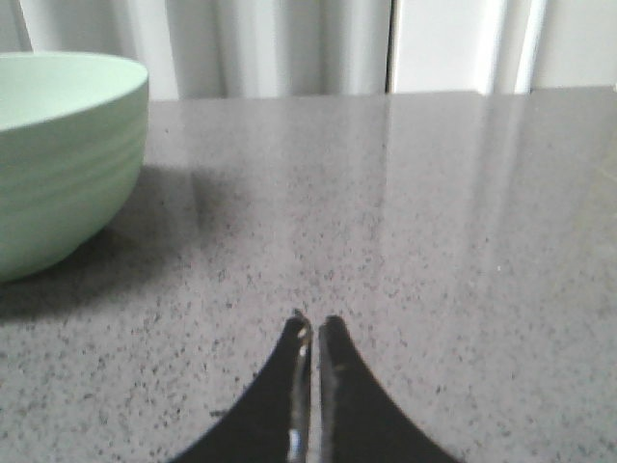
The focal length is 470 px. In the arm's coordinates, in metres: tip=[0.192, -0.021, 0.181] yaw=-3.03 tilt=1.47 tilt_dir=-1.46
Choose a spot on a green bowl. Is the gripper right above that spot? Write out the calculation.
Green bowl: at (56, 193)
Where the gripper would land: below the picture
Error right in the picture ≈ -0.115 m
Error up in the picture ≈ 0.112 m
Picture right, in the arm's axes = (cos(yaw), sin(yaw)) = (cos(-3.03), sin(-3.03)) = (-0.994, -0.111)
Picture up, in the arm's axes = (-sin(yaw), cos(yaw)) = (0.111, -0.994)
Move = error right · picture right + error up · picture up = -0.115 · (-0.994, -0.111) + 0.112 · (0.111, -0.994) = (0.127, -0.099) m
Goal = tip + move = (0.192, -0.021) + (0.127, -0.099) = (0.319, -0.120) m
Distance to move = √(0.127² + (-0.099)²) = 0.161 m
Lined up (within 0.02 m)? 0.161 ≥ 0.02, so no
